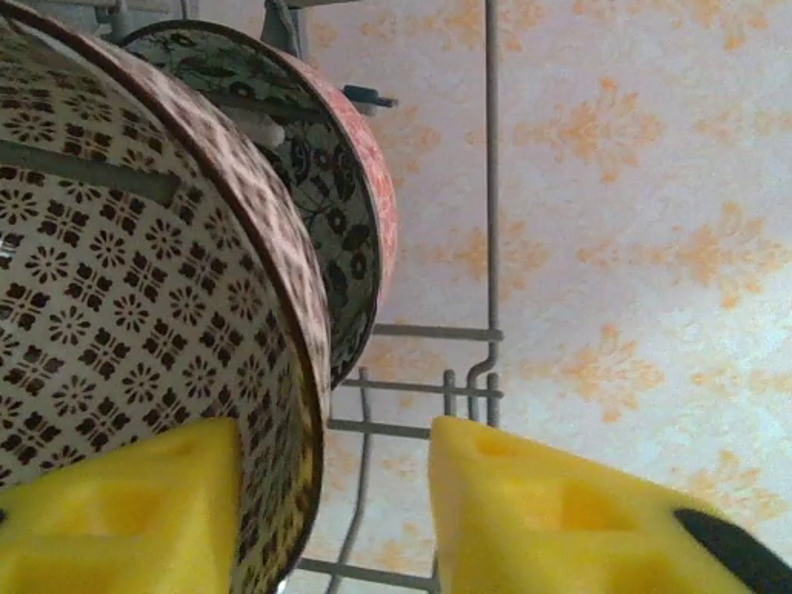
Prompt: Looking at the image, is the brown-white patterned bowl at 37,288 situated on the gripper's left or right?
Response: left

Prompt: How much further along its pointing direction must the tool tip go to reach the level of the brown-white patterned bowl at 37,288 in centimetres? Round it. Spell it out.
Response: six centimetres

